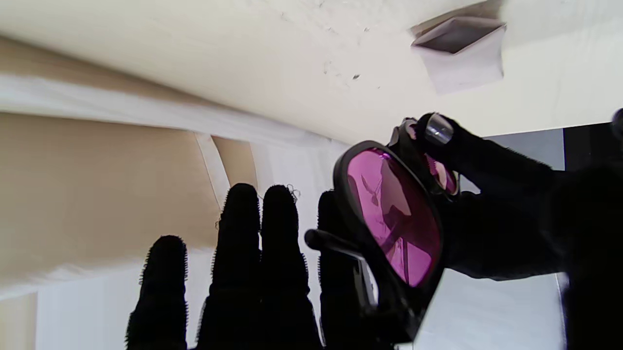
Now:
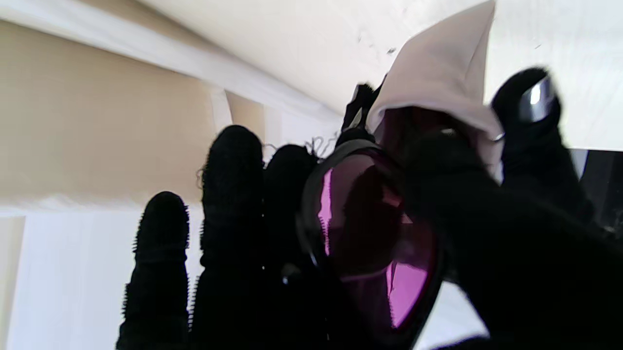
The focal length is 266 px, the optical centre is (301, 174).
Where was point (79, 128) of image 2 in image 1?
[79, 196]
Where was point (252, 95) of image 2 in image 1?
[237, 135]
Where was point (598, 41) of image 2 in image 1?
[531, 39]
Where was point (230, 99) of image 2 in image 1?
[217, 142]
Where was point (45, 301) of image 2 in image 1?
out of view
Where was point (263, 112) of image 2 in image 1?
[250, 149]
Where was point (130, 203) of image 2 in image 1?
[133, 258]
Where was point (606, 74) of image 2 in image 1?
[549, 64]
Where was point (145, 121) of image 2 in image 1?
[140, 178]
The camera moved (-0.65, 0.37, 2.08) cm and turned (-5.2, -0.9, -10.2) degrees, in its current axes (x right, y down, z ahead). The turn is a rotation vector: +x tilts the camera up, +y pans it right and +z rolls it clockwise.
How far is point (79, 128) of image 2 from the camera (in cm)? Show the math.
Same point in image 1: (79, 196)
Lens distortion: small
With the camera's turn undone = (79, 196) rotated by (5.2, 0.9, 10.2) degrees = (87, 133)
Shift in x = 87 - 79 = 8 px, too small to triangulate
Depth by eye ≈ 32.4 cm
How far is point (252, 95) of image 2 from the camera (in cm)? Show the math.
Same point in image 1: (237, 135)
Lens distortion: small
With the camera's turn undone = (237, 135) rotated by (5.2, 0.9, 10.2) degrees = (250, 100)
Shift in y = 100 - 95 = 5 px, too small to triangulate
Depth by eye ≈ 51.1 cm
